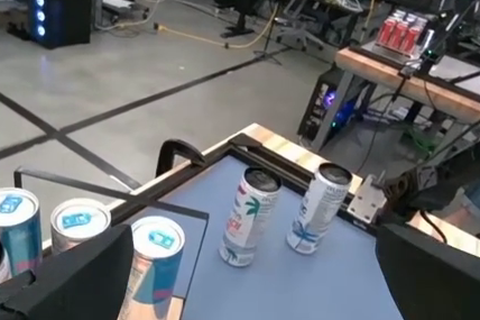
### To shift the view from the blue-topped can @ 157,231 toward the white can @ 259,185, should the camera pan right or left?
Right.

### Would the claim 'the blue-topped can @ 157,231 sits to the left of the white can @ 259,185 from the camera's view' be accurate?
Yes.

